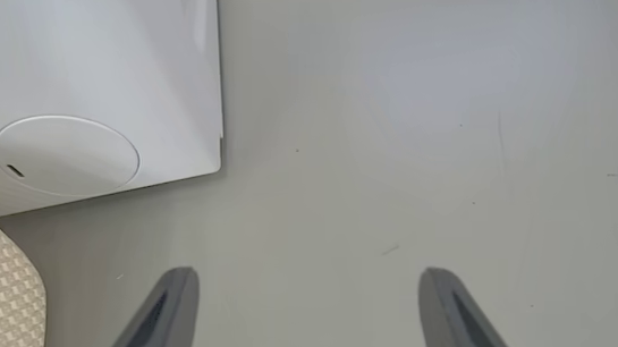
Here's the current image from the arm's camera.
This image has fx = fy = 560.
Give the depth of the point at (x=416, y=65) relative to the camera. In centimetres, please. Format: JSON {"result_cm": 52.6}
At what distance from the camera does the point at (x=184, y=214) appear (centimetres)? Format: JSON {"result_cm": 48.7}
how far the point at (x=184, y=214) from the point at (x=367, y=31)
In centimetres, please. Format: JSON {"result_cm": 25.6}
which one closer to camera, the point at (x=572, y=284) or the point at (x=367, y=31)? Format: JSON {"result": "point at (x=572, y=284)"}
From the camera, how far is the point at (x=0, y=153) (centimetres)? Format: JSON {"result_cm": 42.5}
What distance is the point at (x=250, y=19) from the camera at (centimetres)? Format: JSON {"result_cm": 60.3}
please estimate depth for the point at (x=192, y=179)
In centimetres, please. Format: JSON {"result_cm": 50.6}
